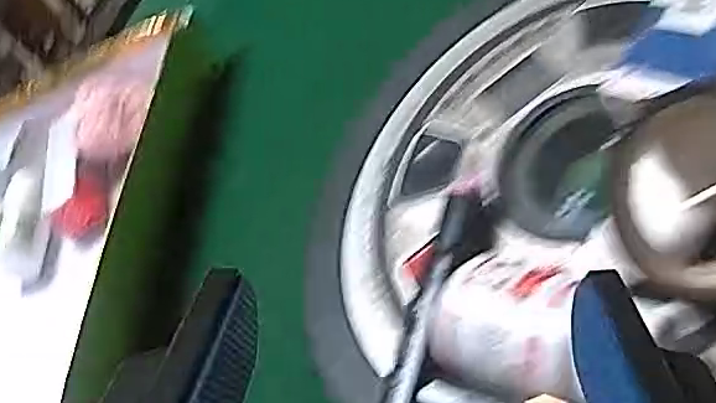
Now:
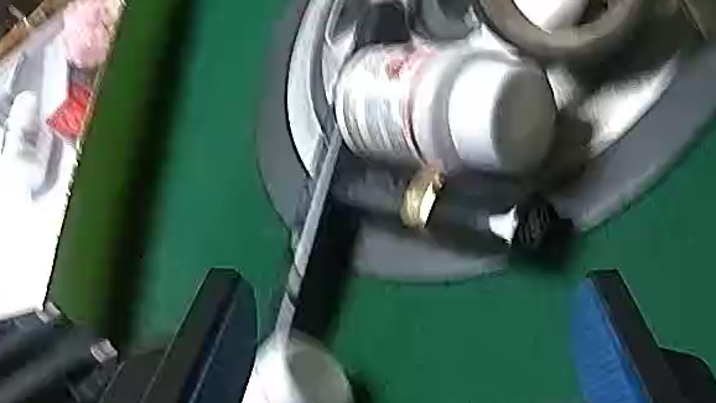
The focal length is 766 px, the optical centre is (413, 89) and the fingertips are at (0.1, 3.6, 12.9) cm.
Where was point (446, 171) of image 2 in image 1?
out of view
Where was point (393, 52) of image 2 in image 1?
[509, 268]
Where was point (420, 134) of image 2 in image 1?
[540, 373]
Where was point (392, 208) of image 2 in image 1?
out of view
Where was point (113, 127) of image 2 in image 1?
[129, 243]
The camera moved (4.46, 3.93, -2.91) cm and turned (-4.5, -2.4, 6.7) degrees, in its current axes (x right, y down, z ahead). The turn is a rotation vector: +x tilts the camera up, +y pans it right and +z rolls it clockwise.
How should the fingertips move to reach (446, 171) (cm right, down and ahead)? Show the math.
Match in image 1: out of view, so can't triangulate
Depth ≈ 21.0 cm
Right of the camera = (x - centre x) * depth / focal length = (446 - 413) * 21.0 / 766 = 0.9 cm
Down from the camera = (y - centre y) * depth / focal length = (171 - 89) * 21.0 / 766 = 2.2 cm
Offset = (right, down, depth) - fingertips = (0.9, 2.2, 21.0) - (0.1, 3.6, 12.9) = (0.8, -1.4, 8.1) cm
Between the fingers? no
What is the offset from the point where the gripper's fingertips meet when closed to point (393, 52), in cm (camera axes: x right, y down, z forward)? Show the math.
Match in image 1: (509, 268)
Lens distortion: small
Corrected for the turn = (509, 268) rotated by (4.5, 2.4, -6.7) degrees = (557, 193)
Disparity in x = 557 - 393 = 164 px
Pixels from centre = 557 - 413 = 144 px
Depth = (focal length * move right - pixels from centre * move ahead) / disparity = (766 * 4.46 - 144 * (-2.91)) / 164 = (3416.36 - (-419.04)) / 164 = 3835.4 / 164 = 23.4 cm
Right of the camera = (x - centre x) * depth / focal length = (393 - 413) * 23.4 / 766 = -0.6 cm
Down from the camera = (y - centre y) * depth / focal length = (52 - 89) * 23.4 / 766 = -1.1 cm
Offset = (right, down, depth) - fingertips = (-0.6, -1.1, 23.4) - (0.1, 3.6, 12.9) = (-0.7, -4.7, 10.5) cm
Between the fingers? no
